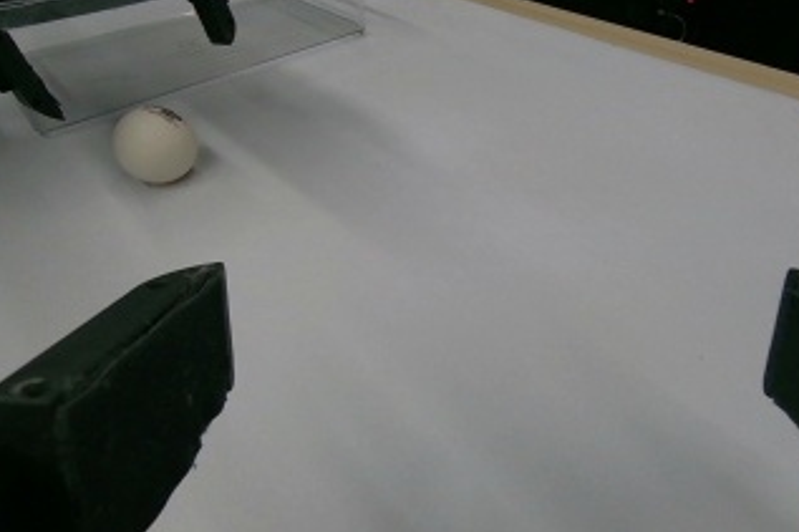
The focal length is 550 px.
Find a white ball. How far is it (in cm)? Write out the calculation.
Position in the image: (155, 144)
Edges: (156, 107), (156, 182)
Apparent size = 182 − 107 = 75 px
Real size ≈ 3.9 cm
Depth = focal length × real size / apparent size = 550 × 3.9 / 75 = 28.6 cm
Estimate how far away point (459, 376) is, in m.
0.199
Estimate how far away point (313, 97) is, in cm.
37.3
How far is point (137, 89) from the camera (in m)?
0.377
